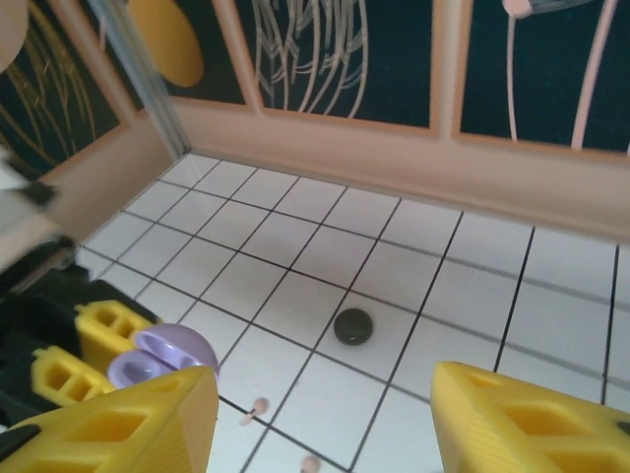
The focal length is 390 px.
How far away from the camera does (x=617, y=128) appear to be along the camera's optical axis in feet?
1.461

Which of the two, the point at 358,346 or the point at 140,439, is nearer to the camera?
the point at 140,439

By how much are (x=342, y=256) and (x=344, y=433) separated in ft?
0.811

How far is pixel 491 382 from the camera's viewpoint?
0.078 meters

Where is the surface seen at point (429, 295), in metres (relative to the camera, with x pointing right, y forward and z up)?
(0.150, 0.508, -0.071)

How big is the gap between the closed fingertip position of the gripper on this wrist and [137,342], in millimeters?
137

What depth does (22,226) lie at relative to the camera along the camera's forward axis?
14.2 centimetres

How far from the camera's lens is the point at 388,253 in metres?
0.568

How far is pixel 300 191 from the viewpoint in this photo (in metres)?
0.702

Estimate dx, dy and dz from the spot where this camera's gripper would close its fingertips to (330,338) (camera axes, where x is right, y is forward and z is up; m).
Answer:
(0.018, 0.398, -0.089)

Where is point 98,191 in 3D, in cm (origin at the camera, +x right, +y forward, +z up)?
(-43.9, 78.5, 9.9)

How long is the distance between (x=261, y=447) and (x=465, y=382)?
399 mm

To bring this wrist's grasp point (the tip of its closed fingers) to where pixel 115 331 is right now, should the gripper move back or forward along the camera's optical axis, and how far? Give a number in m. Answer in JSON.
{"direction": "forward", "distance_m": 0.102}

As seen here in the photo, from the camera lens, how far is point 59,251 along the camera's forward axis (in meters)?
0.208

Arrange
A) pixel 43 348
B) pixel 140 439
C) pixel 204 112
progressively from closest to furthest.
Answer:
pixel 140 439
pixel 43 348
pixel 204 112

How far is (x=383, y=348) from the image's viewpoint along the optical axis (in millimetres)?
469

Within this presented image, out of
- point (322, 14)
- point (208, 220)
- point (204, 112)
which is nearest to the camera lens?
point (322, 14)

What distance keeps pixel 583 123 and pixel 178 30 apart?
0.649 meters

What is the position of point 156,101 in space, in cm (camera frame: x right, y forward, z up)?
(-33.9, 82.6, 29.8)

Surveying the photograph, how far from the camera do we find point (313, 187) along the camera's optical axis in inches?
27.75

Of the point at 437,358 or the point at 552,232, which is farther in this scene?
the point at 552,232

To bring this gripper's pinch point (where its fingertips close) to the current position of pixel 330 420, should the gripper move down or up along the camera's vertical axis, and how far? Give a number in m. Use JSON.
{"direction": "down", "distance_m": 0.161}

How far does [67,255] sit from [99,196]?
2.149ft

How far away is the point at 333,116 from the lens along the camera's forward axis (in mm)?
646

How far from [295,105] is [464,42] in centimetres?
29.6

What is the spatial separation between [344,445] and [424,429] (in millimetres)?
85

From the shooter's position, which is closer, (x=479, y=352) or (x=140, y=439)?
(x=140, y=439)
